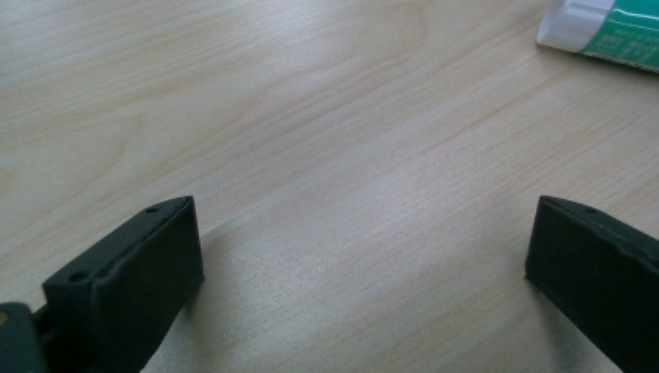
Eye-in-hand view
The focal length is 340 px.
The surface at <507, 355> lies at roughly 0.090 meters from the camera.
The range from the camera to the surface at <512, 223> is 0.107 meters.
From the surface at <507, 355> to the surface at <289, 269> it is 0.064 meters.
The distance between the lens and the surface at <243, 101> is 0.129 meters.
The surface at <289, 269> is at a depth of 0.101 meters.
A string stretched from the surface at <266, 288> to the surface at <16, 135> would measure 0.110 meters.
